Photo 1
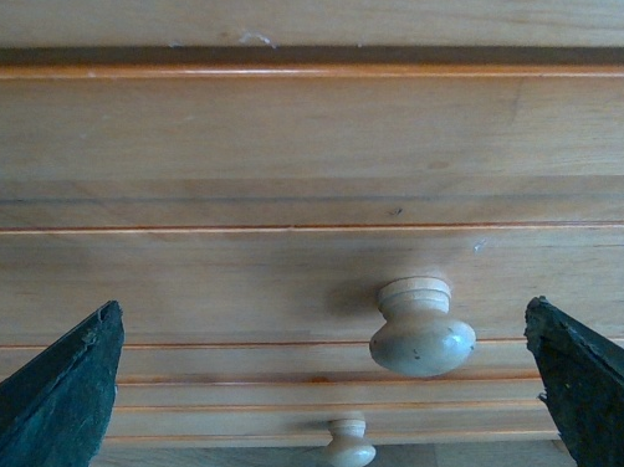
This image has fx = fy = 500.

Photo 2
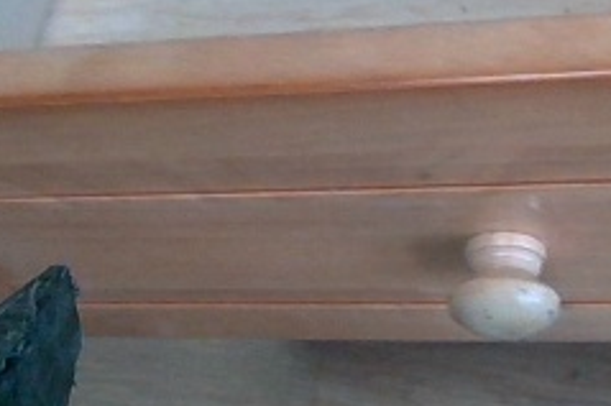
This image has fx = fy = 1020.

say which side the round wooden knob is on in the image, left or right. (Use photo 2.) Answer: right
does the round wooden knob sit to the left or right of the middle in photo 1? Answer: right
